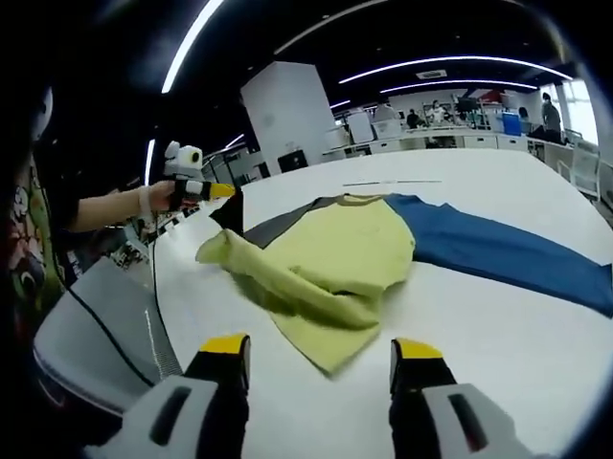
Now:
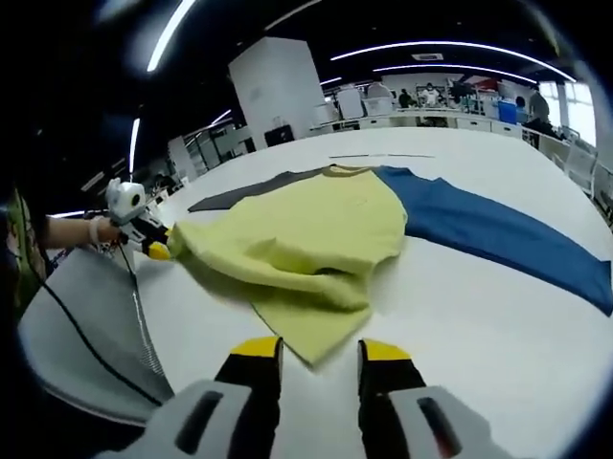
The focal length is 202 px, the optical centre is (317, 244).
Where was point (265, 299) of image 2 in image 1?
[287, 317]
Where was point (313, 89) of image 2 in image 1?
[324, 113]
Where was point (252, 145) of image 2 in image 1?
[266, 170]
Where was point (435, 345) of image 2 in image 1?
hidden
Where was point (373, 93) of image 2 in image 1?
[381, 115]
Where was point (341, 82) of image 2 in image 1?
[350, 105]
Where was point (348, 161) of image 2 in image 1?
[360, 189]
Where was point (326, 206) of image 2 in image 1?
[341, 235]
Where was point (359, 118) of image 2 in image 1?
[370, 141]
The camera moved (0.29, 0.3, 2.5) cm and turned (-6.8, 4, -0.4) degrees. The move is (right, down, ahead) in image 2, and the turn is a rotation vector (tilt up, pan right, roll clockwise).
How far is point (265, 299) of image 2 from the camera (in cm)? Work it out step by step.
Same point in image 1: (287, 317)
Lens distortion: small
Corrected for the turn = (287, 317) rotated by (6.8, -4, 0.4) degrees = (273, 291)
Shift in x = 273 − 265 = 8 px, too small to triangulate
Estimated depth ≈ 16.9 cm
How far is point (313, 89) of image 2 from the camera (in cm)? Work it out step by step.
Same point in image 1: (324, 113)
Lens distortion: too large to triangulate
Estimated depth ≈ 259.0 cm
